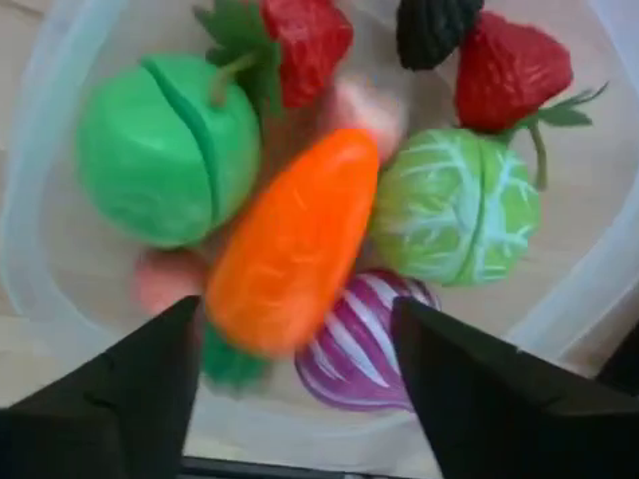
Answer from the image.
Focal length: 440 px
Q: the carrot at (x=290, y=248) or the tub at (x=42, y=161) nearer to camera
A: The carrot, by the look of it.
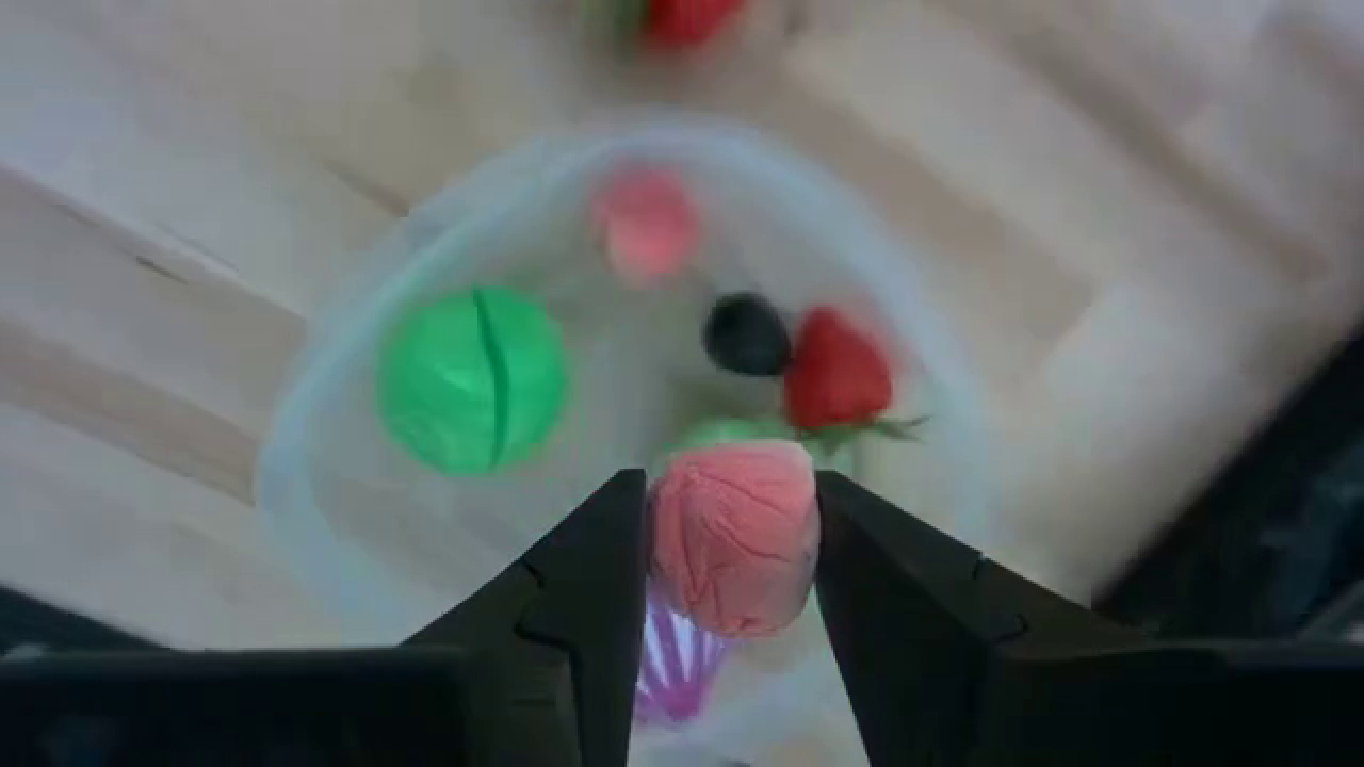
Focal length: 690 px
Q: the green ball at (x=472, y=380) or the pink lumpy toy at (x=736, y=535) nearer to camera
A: The pink lumpy toy, by the look of it.
